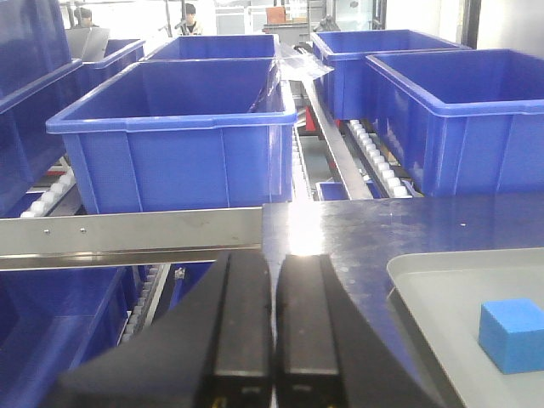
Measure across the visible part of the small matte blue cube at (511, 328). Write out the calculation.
Actual span ≈ 5.0 cm
Opposite edges: (511, 299), (511, 373)
Apparent span = 373 - 299 = 74 px
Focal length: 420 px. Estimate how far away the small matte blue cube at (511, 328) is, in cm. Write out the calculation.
Distance = focal length × actual span / apparent span = 420 × 5.0 / 74 = 28.4 cm
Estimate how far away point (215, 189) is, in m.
0.640
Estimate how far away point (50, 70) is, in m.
0.880
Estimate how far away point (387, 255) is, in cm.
46.7
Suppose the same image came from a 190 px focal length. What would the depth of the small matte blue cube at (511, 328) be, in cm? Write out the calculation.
Distance = focal length × actual span / apparent span = 190 × 5.0 / 74 = 12.8 cm
